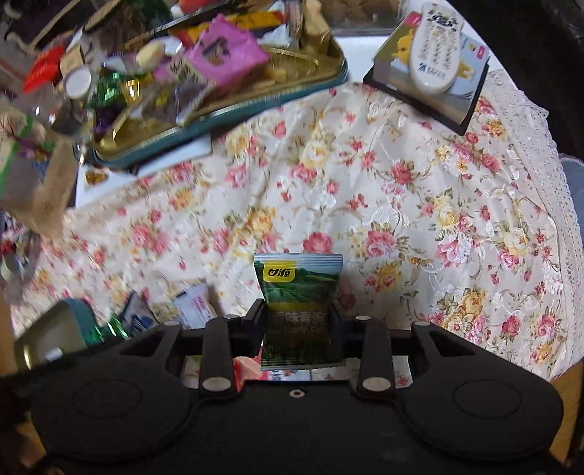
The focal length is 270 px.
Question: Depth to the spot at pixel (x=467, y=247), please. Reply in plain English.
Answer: The z-distance from the camera to the spot at pixel (x=467, y=247) is 8.5 inches.

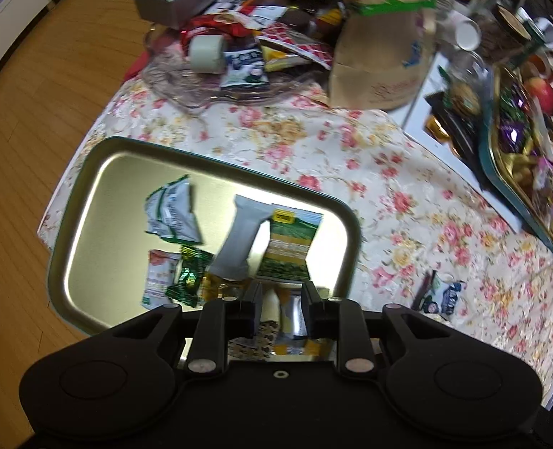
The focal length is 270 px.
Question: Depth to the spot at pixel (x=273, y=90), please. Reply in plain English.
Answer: The z-distance from the camera to the spot at pixel (x=273, y=90) is 10.0 inches.

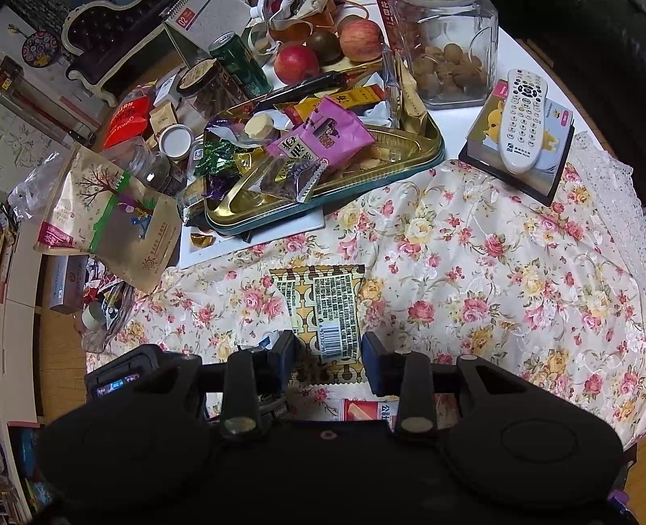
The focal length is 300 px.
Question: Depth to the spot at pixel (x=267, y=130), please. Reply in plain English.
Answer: The z-distance from the camera to the spot at pixel (x=267, y=130) is 12.9 inches.

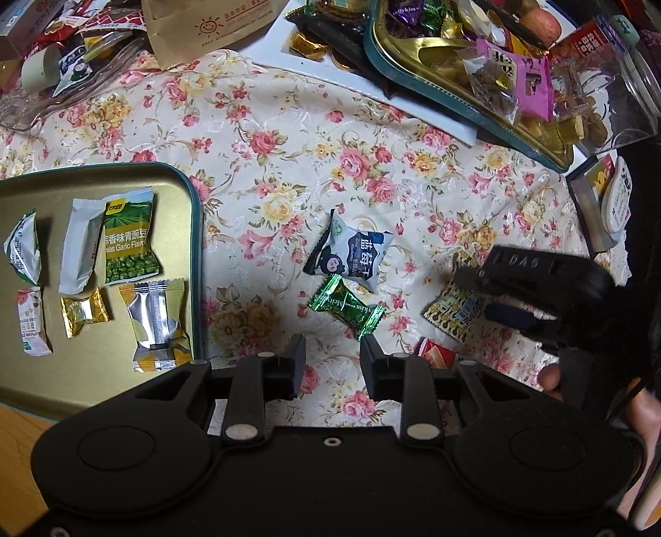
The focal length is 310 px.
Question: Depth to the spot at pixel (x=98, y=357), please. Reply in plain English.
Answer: The z-distance from the camera to the spot at pixel (x=98, y=357) is 7.7 inches.

